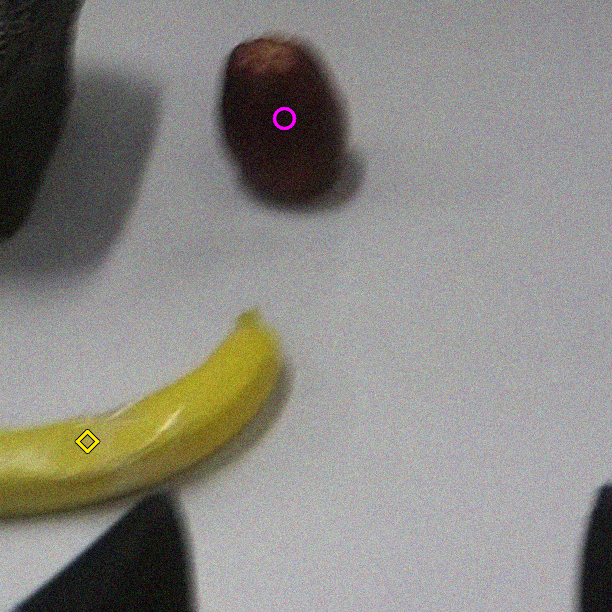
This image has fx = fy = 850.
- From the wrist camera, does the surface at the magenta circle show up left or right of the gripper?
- left
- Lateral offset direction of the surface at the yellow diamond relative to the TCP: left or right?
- left
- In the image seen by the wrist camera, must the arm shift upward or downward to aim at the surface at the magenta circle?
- up
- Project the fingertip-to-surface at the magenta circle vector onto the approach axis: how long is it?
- 377mm
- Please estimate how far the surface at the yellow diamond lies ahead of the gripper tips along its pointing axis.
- 222mm
